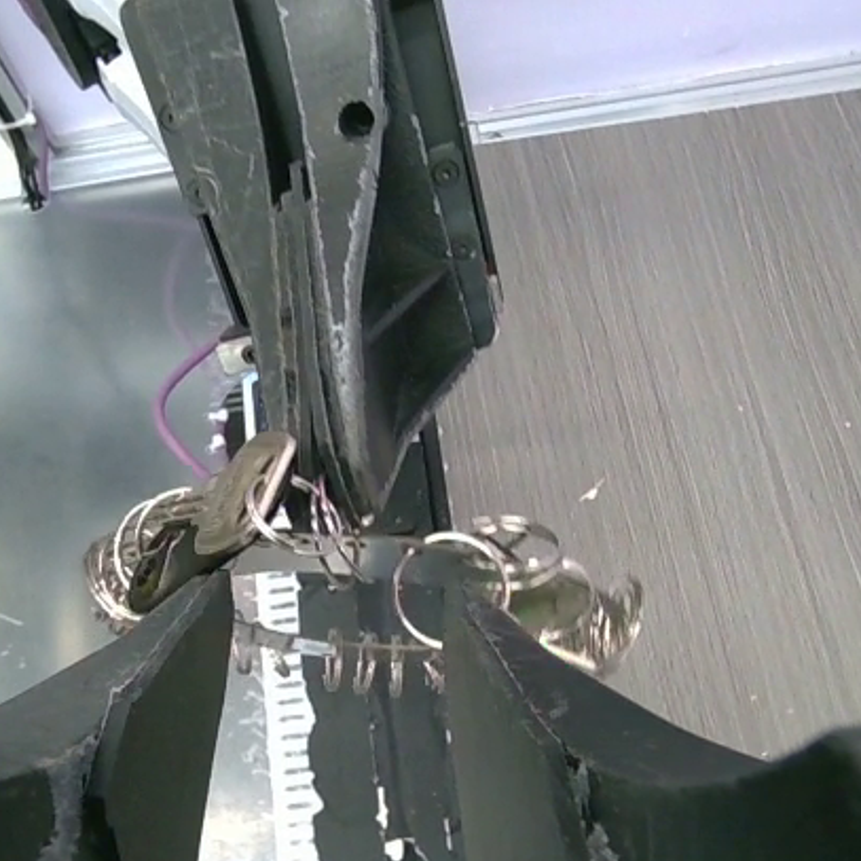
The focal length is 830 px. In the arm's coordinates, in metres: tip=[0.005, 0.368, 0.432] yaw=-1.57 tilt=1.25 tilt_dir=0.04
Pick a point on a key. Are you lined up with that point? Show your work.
Key: at (210, 529)
Going straight down, the gripper lands at: (413, 762)
Offset right in the image ≈ -0.022 m
Offset up in the image ≈ 0.012 m
Image right, in the arm's axes = (cos(yaw), sin(yaw)) = (cos(-1.57), sin(-1.57)) = (0.001, -1.000)
Image up, in the arm's axes = (-sin(yaw), cos(yaw)) = (1.000, 0.001)
Move = offset right * image right + offset up * image up = -0.022 * (0.001, -1.000) + 0.012 * (1.000, 0.001) = (0.012, 0.022) m
Goal = tip + move = (0.005, 0.368) + (0.012, 0.022) = (0.017, 0.390) m
Length of the move = sqrt(0.012^2 + 0.022^2) = 0.025 m
Lined up (within 0.02 m)? 0.025 >= 0.02, so no
